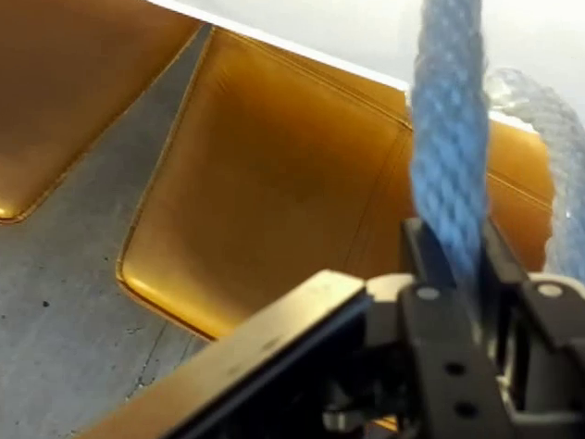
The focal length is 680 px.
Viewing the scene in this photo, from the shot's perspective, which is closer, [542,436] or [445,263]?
[542,436]

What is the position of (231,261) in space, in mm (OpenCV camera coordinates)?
(-47, 33, 539)

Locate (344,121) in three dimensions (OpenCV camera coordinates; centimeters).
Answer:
(4.9, -9.1, 62.8)

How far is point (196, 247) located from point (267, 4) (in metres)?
0.19

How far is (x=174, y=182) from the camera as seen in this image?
0.55 metres

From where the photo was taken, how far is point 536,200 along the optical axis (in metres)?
0.64

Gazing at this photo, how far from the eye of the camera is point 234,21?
449 millimetres

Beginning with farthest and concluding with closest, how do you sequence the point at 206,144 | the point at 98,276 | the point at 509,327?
the point at 98,276 > the point at 206,144 > the point at 509,327

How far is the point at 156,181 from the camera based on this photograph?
0.55 metres

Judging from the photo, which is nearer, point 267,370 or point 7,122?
point 267,370

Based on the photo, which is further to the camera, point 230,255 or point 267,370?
point 230,255

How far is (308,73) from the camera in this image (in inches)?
24.74

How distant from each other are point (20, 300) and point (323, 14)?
352 mm

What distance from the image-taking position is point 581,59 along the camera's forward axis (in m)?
0.55

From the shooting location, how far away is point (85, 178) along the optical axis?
696 mm

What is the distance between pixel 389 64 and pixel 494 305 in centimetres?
36.0

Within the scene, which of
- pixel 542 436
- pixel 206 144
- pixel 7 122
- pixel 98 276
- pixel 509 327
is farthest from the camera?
pixel 98 276

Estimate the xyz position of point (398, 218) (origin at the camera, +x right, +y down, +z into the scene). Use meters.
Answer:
(0.095, -0.001, 0.604)

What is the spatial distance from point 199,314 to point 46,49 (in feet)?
0.81

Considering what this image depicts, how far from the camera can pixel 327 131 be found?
61.8 centimetres

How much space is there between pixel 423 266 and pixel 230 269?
1.329 ft

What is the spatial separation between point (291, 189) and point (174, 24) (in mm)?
176

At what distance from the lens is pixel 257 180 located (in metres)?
0.57
